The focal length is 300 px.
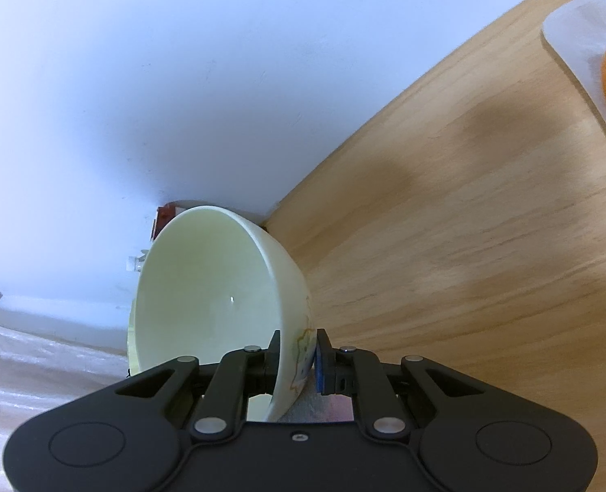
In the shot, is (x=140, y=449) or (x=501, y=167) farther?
(x=501, y=167)

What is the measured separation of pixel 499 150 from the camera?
18.1cm

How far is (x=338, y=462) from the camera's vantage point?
4.3 centimetres

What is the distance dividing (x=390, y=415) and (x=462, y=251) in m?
0.180

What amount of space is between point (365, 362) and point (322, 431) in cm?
3.9

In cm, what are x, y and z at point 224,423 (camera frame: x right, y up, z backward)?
(-1.7, -3.7, -5.4)

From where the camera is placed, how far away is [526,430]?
4.1 cm

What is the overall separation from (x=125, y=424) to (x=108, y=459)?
0.038ft

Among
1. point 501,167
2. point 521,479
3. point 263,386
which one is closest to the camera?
point 521,479

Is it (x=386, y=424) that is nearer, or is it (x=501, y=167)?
(x=386, y=424)

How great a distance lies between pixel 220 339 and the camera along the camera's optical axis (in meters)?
0.174

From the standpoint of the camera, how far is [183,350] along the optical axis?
0.557 feet

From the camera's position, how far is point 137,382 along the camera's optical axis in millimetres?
68

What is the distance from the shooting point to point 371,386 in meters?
0.071

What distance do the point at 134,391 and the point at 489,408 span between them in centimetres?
9.0

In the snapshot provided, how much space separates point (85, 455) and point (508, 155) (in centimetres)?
25.8

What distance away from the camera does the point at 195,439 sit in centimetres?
4.9

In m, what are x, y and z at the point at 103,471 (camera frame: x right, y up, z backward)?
(-0.035, -0.038, -0.033)

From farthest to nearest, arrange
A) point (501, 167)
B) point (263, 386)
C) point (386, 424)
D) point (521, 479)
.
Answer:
point (501, 167), point (263, 386), point (386, 424), point (521, 479)

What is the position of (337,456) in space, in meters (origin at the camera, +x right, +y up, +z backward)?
(0.006, -0.038, -0.045)

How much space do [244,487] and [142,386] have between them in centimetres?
4.8

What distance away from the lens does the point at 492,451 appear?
0.127 feet

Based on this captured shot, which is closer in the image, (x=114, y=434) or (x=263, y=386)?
(x=114, y=434)
